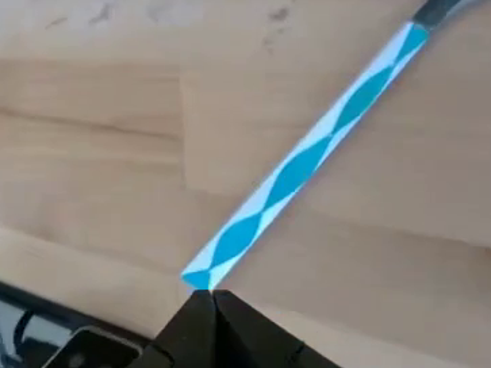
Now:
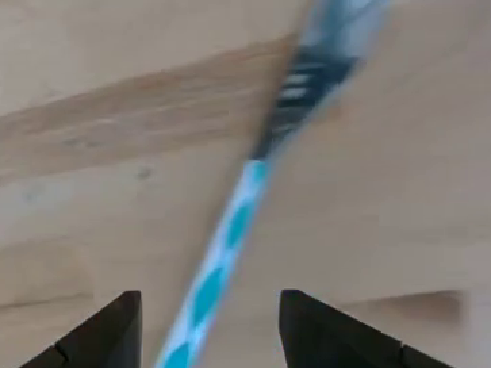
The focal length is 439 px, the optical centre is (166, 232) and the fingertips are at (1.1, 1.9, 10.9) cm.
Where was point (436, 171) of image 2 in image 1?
out of view
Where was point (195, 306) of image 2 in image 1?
[280, 179]
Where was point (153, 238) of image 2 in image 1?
[265, 94]
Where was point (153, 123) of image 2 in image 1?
out of view
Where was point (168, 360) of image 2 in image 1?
[227, 230]
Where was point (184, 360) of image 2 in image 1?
[248, 234]
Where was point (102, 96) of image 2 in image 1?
out of view
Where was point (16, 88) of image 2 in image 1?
out of view
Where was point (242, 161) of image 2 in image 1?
[400, 23]
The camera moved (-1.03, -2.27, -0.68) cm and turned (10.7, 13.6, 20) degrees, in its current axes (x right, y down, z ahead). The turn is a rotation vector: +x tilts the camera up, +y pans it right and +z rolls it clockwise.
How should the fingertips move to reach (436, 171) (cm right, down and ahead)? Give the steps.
In image 1: out of view, so can't triangulate
Depth ≈ 13.6 cm
Right of the camera = (x − centre x) × depth / focal length = (436 − 166) × 13.6 / 439 = 8.4 cm
Down from the camera = (y − centre y) × depth / focal length = (171 − 232) × 13.6 / 439 = -1.9 cm
Offset = (right, down, depth) − fingertips = (8.4, -1.9, 13.6) − (1.1, 1.9, 10.9) = (7.3, -3.8, 2.7) cm
Between the fingers? no
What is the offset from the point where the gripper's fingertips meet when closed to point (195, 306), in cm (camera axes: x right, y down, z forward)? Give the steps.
In image 1: (280, 179)
Lens distortion: small
Without the rotation = (280, 179) rotated by (-10.7, -13.6, -20) degrees = (165, 244)
Disparity in y = 244 − 306 = -62 px
Pixels from centre = 244 − 232 = 12 px
Depth = (focal length × move down − pixels from centre × move ahead) / disparity = (439 × (-2.27) − 12 × (-0.68)) / (-62) = (-996.53 − (-8.16)) / (-62) = -988.37 / (-62) = 15.9 cm
Right of the camera = (x − centre x) × depth / focal length = (195 − 166) × 15.9 / 439 = 1.1 cm
Down from the camera = (y − centre y) × depth / focal length = (306 − 232) × 15.9 / 439 = 2.7 cm
Offset = (right, down, depth) − fingertips = (1.1, 2.7, 15.9) − (1.1, 1.9, 10.9) = (0.0, 0.8, 5.0) cm
Between the fingers? no
